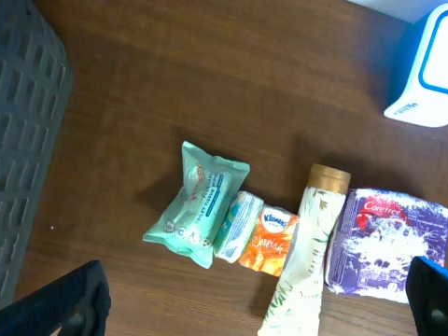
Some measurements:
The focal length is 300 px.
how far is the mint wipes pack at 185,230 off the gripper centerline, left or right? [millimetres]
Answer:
left 78
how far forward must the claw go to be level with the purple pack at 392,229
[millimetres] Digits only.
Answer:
201
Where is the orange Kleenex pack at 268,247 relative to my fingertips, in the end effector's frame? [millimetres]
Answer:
right 10, down 162, forward 201
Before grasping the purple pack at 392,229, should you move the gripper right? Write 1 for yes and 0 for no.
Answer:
1
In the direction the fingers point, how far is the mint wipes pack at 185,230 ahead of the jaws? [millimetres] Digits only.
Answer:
187
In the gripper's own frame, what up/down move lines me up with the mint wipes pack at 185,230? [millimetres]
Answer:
down 127
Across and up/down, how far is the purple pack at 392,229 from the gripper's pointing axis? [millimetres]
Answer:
right 147, down 135
